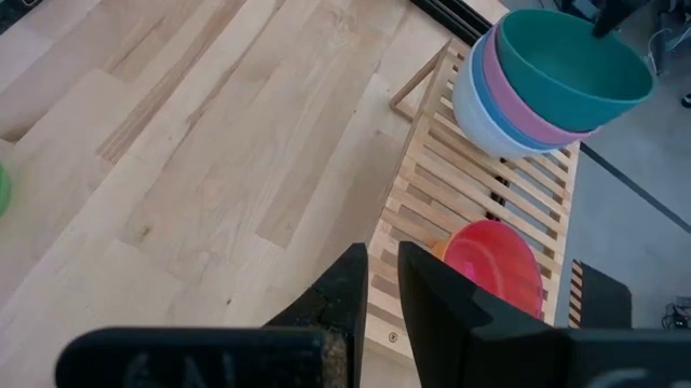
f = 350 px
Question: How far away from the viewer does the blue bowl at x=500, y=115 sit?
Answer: Close to 34.1cm.

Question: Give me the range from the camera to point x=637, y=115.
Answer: It's roughly 254.1cm from the lens.

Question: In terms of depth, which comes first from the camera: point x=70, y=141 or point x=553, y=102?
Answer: Point x=553, y=102.

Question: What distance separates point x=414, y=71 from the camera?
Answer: Point x=414, y=71 sits about 65.6cm away.

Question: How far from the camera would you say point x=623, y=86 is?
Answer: The depth is 34.6cm.

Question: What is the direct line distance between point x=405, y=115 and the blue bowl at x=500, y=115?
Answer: Approximately 28.9cm.

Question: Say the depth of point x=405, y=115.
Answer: The camera is 61.9cm from point x=405, y=115.

